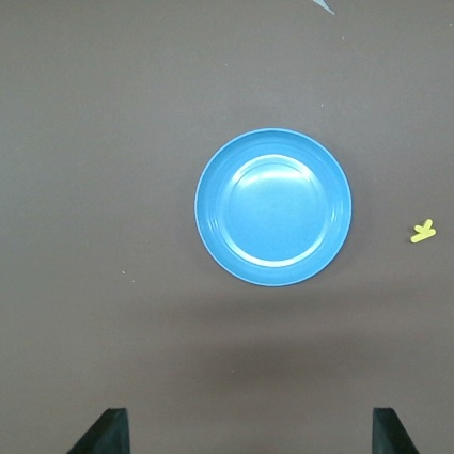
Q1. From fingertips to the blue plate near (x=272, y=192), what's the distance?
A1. 0.401 m

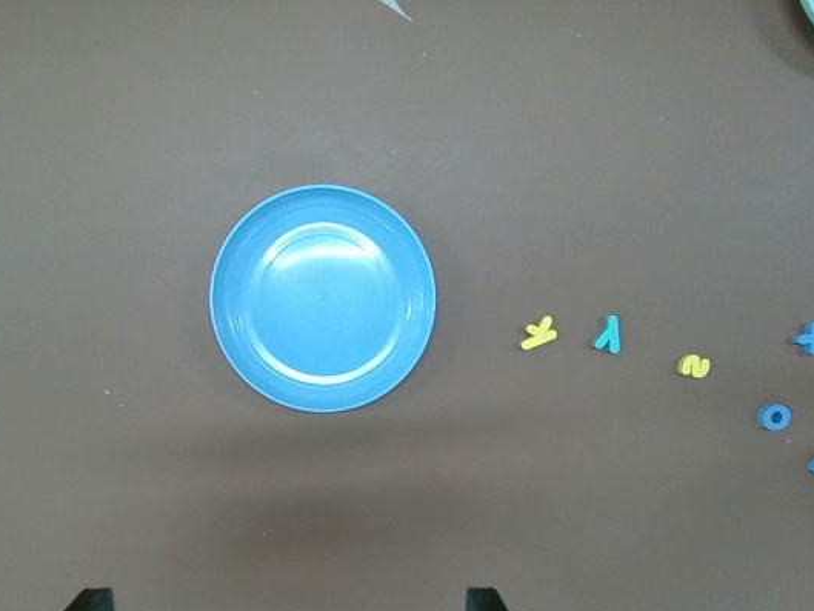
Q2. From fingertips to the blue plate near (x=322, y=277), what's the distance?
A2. 0.401 m

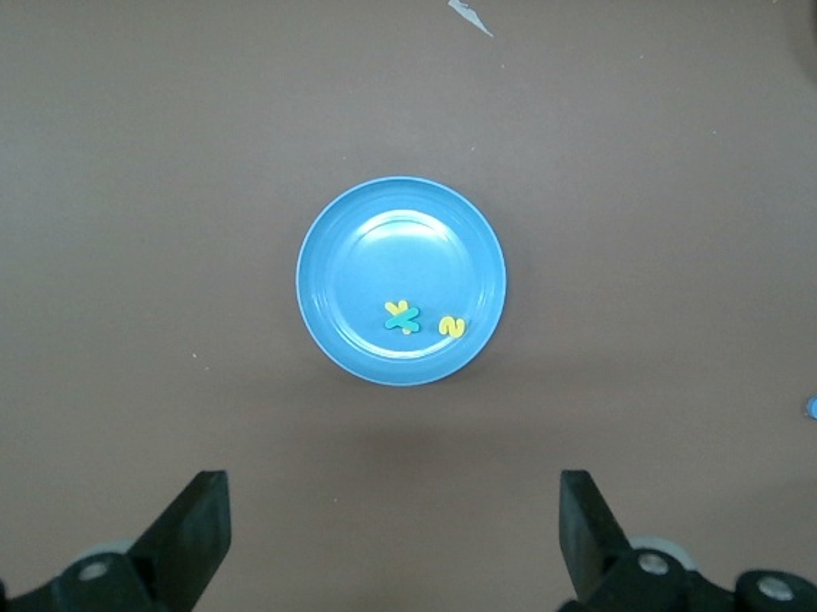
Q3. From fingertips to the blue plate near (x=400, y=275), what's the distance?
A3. 0.386 m

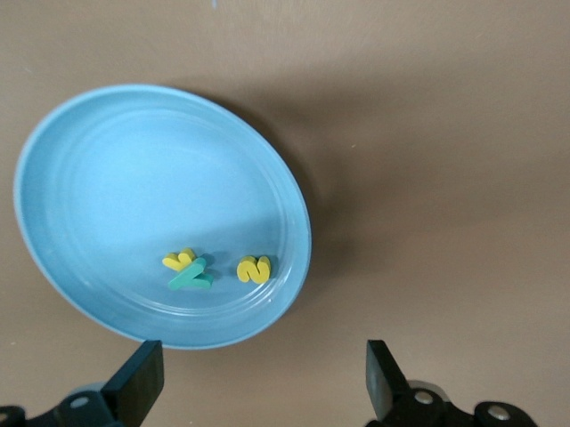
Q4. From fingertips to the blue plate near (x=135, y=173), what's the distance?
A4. 0.147 m

